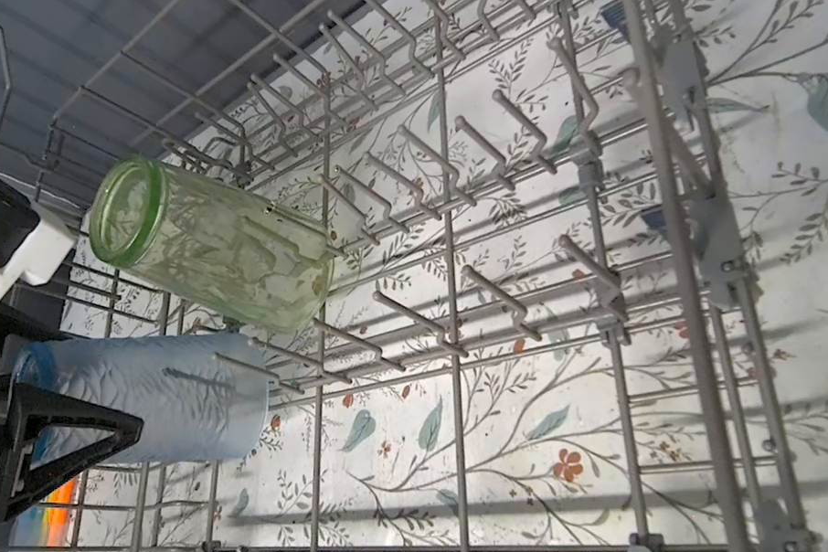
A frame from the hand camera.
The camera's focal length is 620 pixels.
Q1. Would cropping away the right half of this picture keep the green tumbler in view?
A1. yes

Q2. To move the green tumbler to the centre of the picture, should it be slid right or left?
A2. right

